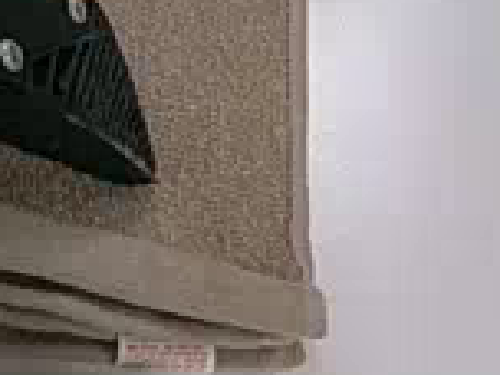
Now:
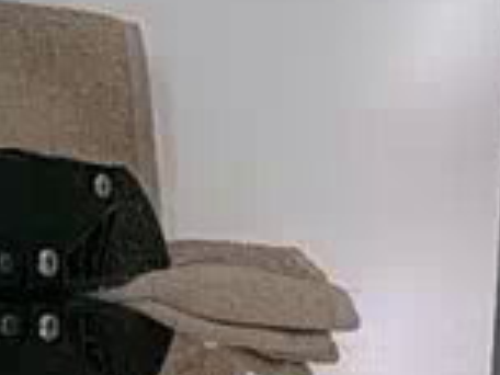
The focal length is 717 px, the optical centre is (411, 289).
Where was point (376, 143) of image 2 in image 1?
out of view
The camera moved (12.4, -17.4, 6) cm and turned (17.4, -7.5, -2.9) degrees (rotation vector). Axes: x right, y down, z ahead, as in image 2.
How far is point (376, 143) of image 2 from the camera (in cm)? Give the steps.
Same point in image 1: out of view, so can't triangulate
Depth ≈ 49.1 cm
